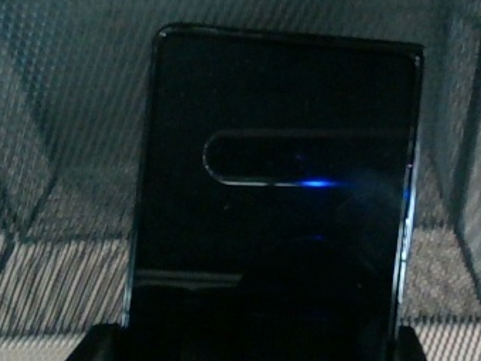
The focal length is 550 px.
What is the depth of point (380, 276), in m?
0.14
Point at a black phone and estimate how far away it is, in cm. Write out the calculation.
Location: (275, 213)
Edge pixels: (134, 248), (403, 273)
Apparent size = sqrt((403 - 134)^2 + (273 - 248)^2) = 270 px
Real size: about 7.0 cm
Distance = focal length * real size / apparent size = 550 * 7.0 / 270 = 14.3 cm
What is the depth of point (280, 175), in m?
0.14
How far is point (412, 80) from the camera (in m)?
0.14
